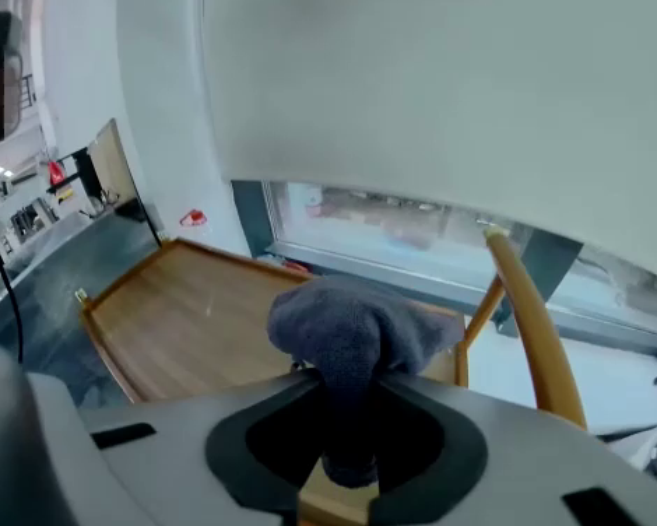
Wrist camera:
**Question:** From where the camera sits, does the cloth @ (344, 322) lie nearer than the spot at pixel (294, 143)?
A. Yes B. No
**Answer:** A

**Question:** Camera-to-spot at pixel (513, 332) range?
A. 45.7 centimeters B. 100.1 centimeters
**Answer:** A

**Question:** What is the depth value of the spot at pixel (343, 181)?
A. 42.2 centimeters B. 70.3 centimeters
**Answer:** A

**Question:** Is the spot at pixel (196, 274) more than 70 centimeters from where the picture was taken?
A. No B. Yes
**Answer:** A

**Question:** How far does the camera sit from the spot at pixel (262, 378)?
A. 22.9 centimeters B. 38.9 centimeters
**Answer:** A

**Question:** Work out how far the spot at pixel (506, 101) is from the cloth @ (344, 322).
A. 61.4 centimeters B. 40.0 centimeters C. 17.0 centimeters D. 26.1 centimeters
**Answer:** B

**Question:** delta depth the spot at pixel (274, 132) vs the spot at pixel (506, 101)?
A. 86.9 centimeters B. 22.1 centimeters C. 11.1 centimeters D. 43.8 centimeters
**Answer:** B

**Question:** Distance of the spot at pixel (343, 181) relative to the spot at pixel (294, 143)?
A. 3.2 centimeters B. 5.2 centimeters C. 13.8 centimeters D. 8.5 centimeters
**Answer:** C

